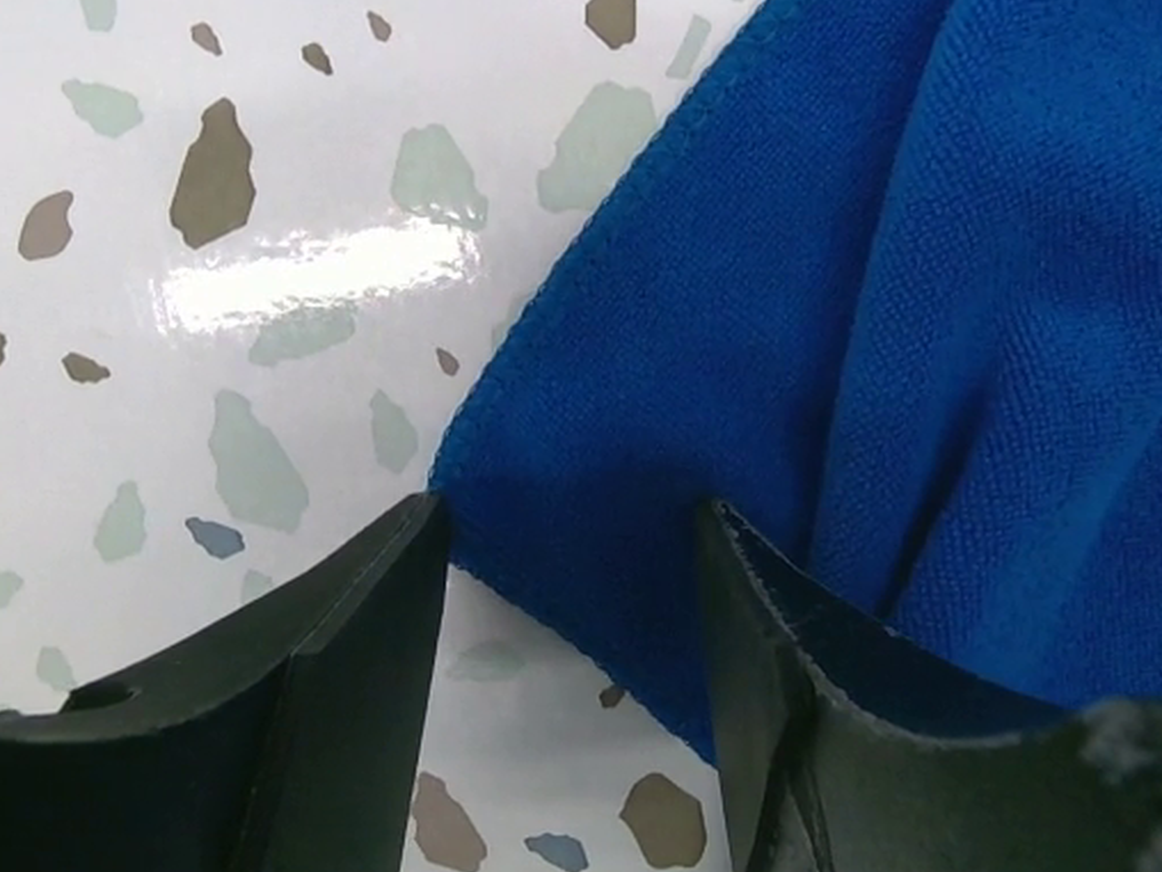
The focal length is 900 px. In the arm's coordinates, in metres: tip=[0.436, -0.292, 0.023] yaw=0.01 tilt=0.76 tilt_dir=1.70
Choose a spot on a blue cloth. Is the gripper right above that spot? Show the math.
Blue cloth: pixel (954, 287)
Where the gripper would land: (569, 513)
Error right in the image ~ 0.058 m
Error up in the image ~ 0.037 m
Image right, in the arm's axes = (cos(yaw), sin(yaw)) = (cos(0.01), sin(0.01)) = (1.000, 0.010)
Image up, in the arm's axes = (-sin(yaw), cos(yaw)) = (-0.010, 1.000)
Move = error right * image right + error up * image up = 0.058 * (1.000, 0.010) + 0.037 * (-0.010, 1.000) = (0.058, 0.038) m
New position = tip + move = (0.436, -0.292) + (0.058, 0.038) = (0.494, -0.254) m
Length of the move = sqrt(0.058**2 + 0.038**2) = 0.069 m
Lined up (within 0.02 m)? 0.069 >= 0.02, so no
